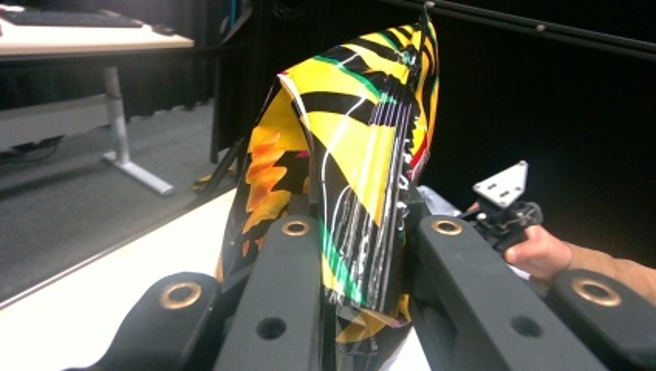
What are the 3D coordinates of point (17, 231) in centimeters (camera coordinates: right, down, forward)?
(-122.1, 17.8, 131.2)

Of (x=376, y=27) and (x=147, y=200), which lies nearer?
(x=376, y=27)

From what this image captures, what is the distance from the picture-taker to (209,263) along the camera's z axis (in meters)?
0.48

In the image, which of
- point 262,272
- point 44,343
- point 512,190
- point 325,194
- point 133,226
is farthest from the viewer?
point 133,226

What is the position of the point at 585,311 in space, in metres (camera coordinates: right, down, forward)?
(0.041, 0.020, 0.053)

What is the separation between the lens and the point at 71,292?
0.41 meters

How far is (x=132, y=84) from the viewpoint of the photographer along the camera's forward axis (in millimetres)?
2144

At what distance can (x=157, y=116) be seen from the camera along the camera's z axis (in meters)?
2.43

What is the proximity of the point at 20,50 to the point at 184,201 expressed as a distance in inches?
35.56

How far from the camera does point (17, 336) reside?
354 mm

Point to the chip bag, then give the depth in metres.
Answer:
(356, 153), 0.090 metres

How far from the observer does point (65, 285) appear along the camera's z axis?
42.4cm

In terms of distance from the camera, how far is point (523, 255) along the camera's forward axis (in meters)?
0.44

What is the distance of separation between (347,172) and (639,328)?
61 millimetres

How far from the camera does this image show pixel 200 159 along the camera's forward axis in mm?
2027

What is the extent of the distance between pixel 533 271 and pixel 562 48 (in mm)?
801

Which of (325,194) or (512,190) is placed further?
(512,190)

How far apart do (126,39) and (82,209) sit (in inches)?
31.01
